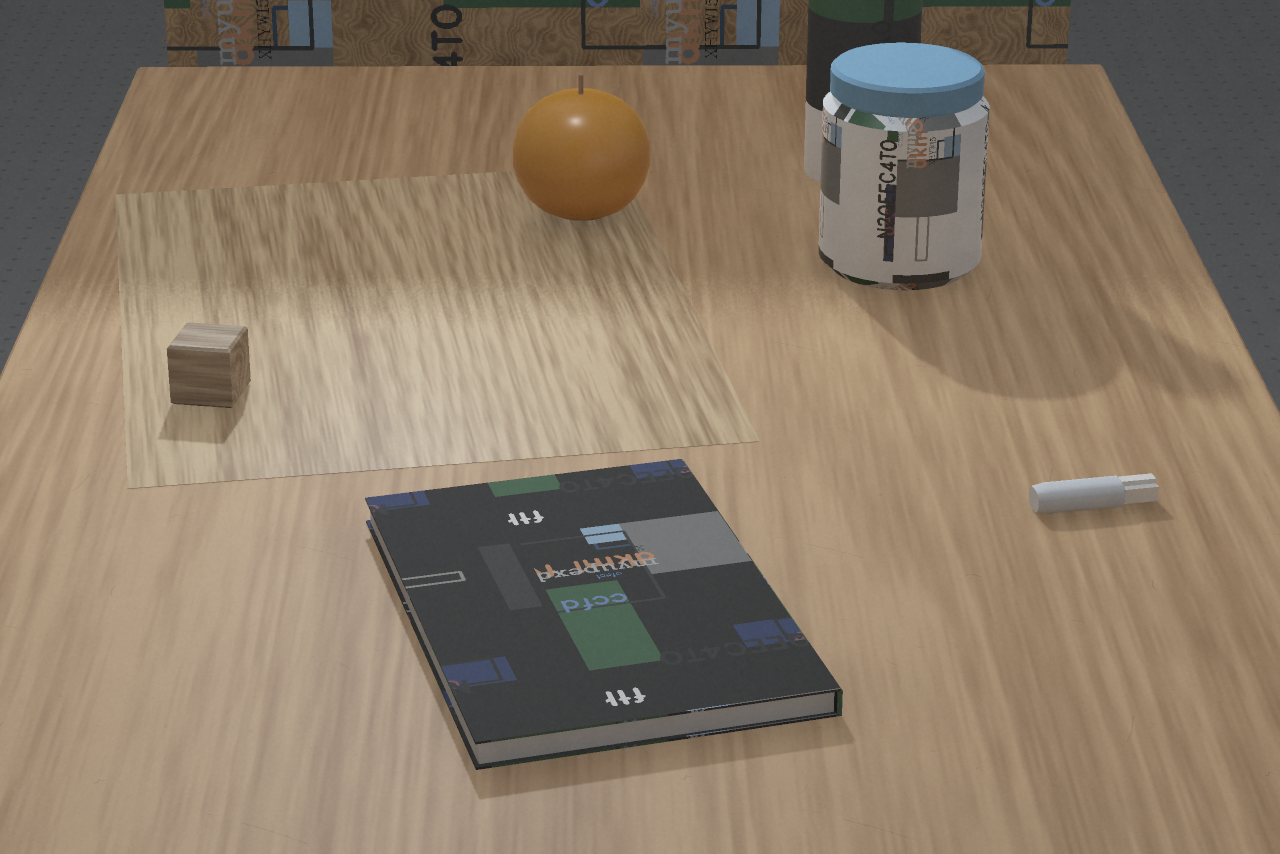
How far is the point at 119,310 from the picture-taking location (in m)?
1.40

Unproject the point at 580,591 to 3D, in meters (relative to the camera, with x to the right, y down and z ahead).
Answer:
(-0.023, 0.063, 1.118)

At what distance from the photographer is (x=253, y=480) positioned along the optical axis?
123.1 centimetres

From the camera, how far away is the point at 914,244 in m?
1.41

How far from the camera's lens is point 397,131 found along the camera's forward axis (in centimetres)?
163.3

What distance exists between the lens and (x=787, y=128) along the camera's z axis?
64.55 inches

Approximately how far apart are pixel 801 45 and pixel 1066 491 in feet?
2.59

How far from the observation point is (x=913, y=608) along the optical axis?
1131mm

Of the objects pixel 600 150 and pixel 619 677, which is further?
pixel 600 150

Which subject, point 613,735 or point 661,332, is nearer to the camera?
point 613,735

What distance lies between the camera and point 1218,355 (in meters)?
1.35

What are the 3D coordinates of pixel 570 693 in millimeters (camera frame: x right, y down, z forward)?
(-25, 96, 1048)

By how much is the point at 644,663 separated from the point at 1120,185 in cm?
59.3

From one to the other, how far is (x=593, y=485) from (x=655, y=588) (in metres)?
0.09

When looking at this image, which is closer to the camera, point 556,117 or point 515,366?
point 515,366

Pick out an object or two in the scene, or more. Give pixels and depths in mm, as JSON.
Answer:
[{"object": "plug", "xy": [1092, 493], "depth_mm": 1201}, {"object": "jar", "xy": [903, 166], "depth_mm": 1390}]

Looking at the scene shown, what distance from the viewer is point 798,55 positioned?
76.30 inches

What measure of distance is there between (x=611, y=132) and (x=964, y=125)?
18.8 cm
